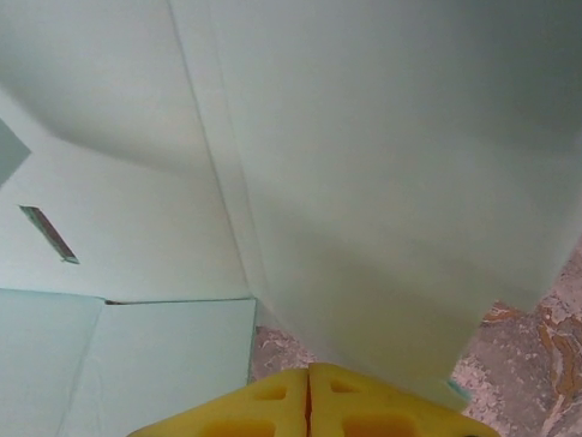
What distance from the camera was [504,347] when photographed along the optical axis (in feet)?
0.582

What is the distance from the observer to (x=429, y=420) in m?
0.068

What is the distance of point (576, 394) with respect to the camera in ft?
0.578

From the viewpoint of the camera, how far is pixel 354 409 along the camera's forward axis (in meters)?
0.072

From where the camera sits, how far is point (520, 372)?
17.7 cm

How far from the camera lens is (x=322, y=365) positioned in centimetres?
9.0

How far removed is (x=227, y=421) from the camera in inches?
2.84

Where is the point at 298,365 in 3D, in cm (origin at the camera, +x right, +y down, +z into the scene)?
(0.3, 5.6, 17.9)

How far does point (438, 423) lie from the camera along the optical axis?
67mm

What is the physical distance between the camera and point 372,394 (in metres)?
0.077
